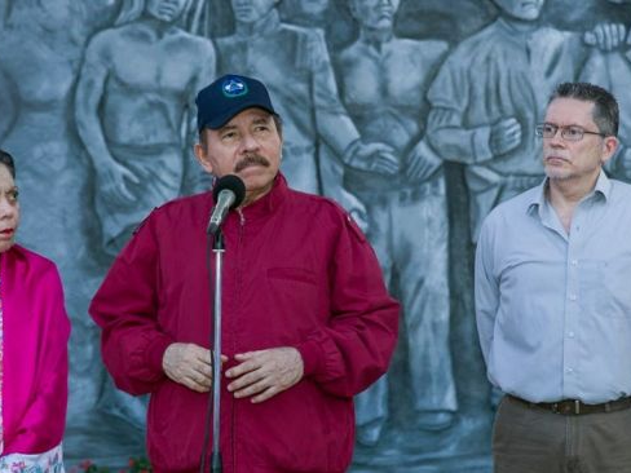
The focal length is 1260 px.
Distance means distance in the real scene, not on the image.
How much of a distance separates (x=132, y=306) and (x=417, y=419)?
379 centimetres

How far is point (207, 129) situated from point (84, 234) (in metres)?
3.65

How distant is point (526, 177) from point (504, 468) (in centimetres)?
328

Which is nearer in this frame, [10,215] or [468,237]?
[10,215]

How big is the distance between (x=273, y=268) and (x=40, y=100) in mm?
3963

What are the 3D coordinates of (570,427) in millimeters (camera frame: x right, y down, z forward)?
(823, 615, 4078)

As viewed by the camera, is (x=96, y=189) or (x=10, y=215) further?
(x=96, y=189)

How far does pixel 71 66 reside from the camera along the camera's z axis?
23.5 ft

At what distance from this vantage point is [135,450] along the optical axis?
23.4 ft

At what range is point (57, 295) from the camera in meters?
3.85

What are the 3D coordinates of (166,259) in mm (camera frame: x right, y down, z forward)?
(-438, 66, 3681)

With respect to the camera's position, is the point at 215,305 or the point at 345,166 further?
the point at 345,166

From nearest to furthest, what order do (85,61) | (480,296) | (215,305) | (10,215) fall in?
1. (215,305)
2. (10,215)
3. (480,296)
4. (85,61)

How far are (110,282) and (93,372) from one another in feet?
11.8

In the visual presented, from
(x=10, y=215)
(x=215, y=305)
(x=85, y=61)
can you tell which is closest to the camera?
(x=215, y=305)

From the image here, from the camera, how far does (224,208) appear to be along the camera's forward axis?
125 inches

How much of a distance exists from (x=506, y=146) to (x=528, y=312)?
126 inches

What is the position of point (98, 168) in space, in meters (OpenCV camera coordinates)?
(-1.24, -0.39, 7.14)

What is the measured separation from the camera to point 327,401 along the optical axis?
3.61 meters

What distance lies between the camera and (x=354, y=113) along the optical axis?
7.23 m

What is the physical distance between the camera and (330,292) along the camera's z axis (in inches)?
144

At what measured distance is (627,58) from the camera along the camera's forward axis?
286 inches

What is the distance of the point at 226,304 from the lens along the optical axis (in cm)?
356
